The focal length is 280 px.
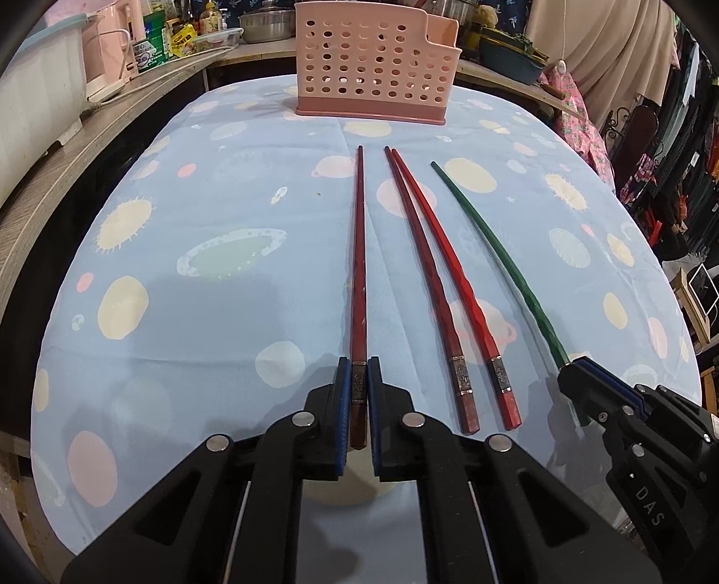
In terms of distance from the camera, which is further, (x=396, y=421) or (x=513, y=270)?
(x=513, y=270)

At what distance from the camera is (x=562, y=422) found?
0.381 feet

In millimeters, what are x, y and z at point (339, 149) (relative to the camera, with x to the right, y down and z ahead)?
(-18, -130, 233)

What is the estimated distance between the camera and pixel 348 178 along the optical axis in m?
0.207

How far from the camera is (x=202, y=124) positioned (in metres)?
0.268

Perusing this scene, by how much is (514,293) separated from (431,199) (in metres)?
0.094

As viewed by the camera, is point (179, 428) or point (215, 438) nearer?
point (215, 438)

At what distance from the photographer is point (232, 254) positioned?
0.529 feet

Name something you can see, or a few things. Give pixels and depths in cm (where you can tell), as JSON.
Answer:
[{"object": "white basin", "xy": [34, 92]}, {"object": "bright red chopstick", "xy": [454, 277], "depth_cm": 16.2}, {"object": "wooden counter", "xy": [83, 145]}, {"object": "dark red chopstick", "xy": [359, 251], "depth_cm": 16.6}, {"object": "blue planet-print tablecloth", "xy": [198, 314], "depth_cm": 13.8}, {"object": "pink perforated utensil holder", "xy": [377, 64], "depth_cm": 22.6}]

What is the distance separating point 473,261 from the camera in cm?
17.2

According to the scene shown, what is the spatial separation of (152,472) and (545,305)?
250 millimetres

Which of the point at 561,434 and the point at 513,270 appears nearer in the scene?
the point at 561,434

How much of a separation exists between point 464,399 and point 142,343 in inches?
6.97

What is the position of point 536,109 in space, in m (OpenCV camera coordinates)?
(0.593, -0.612, 0.649)

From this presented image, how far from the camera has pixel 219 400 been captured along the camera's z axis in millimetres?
115

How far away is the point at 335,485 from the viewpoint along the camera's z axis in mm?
100

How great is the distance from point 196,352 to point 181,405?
2.9cm

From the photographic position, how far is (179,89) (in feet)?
1.035
